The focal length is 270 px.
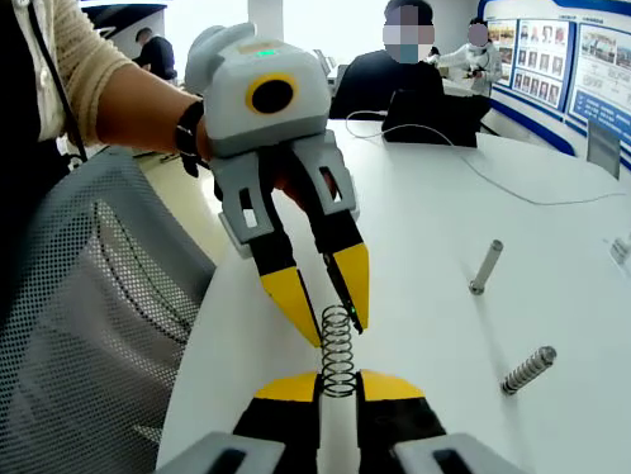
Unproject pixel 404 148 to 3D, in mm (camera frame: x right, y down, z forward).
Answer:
(176, -178, 494)

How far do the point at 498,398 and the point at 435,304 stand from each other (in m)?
0.102

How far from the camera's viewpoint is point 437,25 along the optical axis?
9.789 feet

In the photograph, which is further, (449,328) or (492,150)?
(492,150)

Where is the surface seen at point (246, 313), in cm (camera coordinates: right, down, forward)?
(-6.1, 6.6, 22.0)

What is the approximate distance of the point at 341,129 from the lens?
59.7 cm

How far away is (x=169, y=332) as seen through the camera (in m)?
0.260

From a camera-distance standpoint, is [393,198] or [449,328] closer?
[449,328]

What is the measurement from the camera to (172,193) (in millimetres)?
2080

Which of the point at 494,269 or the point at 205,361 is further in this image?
the point at 494,269

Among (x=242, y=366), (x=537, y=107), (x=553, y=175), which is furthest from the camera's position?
(x=537, y=107)

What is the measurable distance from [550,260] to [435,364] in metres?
0.224

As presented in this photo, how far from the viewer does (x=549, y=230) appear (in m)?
0.280

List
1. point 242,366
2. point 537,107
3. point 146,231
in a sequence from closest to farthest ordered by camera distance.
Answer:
1. point 242,366
2. point 146,231
3. point 537,107

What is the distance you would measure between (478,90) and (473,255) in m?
2.268

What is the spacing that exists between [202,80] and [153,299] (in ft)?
0.734

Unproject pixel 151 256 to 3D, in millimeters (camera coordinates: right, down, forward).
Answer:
(-157, 17, 220)

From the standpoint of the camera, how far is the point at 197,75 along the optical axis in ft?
0.403

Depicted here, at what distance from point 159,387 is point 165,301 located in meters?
0.096

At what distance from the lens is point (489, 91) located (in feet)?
5.576

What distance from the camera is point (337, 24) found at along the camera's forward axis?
10.669 ft

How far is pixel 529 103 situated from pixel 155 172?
14.359 feet

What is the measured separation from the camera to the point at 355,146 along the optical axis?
50.7 centimetres
